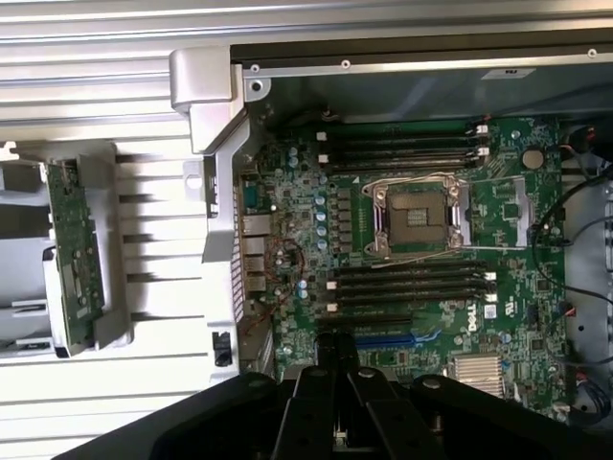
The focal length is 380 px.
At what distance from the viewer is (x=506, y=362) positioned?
1.175ft

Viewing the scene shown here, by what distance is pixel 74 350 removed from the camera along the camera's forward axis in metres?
0.310

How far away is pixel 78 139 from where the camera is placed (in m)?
0.373

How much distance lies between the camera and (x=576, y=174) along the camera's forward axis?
0.358m

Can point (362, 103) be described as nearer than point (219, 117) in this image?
No

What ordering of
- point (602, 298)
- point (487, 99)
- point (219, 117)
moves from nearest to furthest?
point (219, 117), point (487, 99), point (602, 298)

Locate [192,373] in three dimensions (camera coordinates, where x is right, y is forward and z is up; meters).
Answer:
(-0.114, 0.378, -0.140)

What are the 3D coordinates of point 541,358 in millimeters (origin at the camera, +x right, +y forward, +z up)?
(230, 363, -121)

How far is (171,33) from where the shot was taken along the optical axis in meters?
0.368

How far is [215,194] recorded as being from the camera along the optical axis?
0.223m

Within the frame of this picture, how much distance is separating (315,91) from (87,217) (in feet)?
0.791

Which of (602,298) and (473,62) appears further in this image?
(602,298)

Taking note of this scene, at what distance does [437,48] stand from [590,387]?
35.7 cm

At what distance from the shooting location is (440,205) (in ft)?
1.168

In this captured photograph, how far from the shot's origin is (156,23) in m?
0.368

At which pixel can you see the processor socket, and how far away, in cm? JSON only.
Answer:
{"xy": [419, 218], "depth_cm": 35.7}

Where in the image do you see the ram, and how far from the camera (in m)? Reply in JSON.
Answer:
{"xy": [412, 270], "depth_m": 0.357}

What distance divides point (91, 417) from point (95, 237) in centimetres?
18.6

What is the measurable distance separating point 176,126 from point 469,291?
0.327 metres

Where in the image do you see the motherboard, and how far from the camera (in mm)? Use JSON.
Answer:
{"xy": [316, 220], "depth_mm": 358}
